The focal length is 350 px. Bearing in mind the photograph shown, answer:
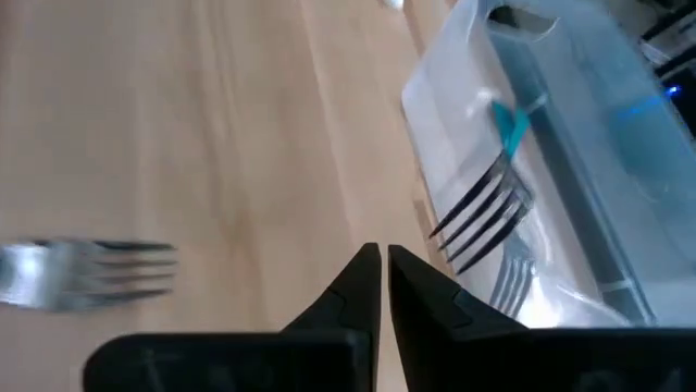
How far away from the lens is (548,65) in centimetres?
26.5

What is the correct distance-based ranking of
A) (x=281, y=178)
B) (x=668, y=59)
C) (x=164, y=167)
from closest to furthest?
(x=164, y=167) → (x=281, y=178) → (x=668, y=59)

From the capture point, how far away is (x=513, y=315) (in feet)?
0.594

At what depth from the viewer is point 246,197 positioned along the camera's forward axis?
0.522ft

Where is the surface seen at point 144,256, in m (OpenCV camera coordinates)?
(-0.079, 0.023, 0.132)

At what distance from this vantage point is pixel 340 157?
0.192 meters

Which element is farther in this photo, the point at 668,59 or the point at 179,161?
the point at 668,59

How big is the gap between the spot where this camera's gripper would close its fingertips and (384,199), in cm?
8.6

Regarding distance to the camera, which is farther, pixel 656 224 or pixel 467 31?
pixel 656 224

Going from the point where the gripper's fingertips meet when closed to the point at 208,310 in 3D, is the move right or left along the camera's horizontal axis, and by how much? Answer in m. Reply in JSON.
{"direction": "left", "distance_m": 0.067}

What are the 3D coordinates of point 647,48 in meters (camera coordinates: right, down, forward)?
(2.433, -1.222, 2.893)

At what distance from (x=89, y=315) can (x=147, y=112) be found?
0.279 ft

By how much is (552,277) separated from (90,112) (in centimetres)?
26.5

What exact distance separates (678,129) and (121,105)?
11.93 inches

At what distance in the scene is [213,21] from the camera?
0.190 meters

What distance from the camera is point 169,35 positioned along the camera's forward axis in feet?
0.571

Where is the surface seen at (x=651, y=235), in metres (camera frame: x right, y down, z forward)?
(0.192, 0.026, 0.225)

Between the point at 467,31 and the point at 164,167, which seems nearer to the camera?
the point at 164,167

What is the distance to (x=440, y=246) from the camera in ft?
0.653

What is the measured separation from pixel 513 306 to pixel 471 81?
118mm

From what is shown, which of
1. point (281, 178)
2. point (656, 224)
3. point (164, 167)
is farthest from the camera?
point (656, 224)

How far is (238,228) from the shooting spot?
15.2 centimetres

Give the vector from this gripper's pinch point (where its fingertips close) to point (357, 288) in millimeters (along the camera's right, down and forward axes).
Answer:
(-10, 1, -36)

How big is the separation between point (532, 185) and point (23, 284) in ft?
0.921

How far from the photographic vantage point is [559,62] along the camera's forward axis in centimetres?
25.9

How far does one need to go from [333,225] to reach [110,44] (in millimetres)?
132

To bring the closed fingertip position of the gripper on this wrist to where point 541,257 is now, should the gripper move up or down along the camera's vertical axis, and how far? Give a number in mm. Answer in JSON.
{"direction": "down", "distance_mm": 22}
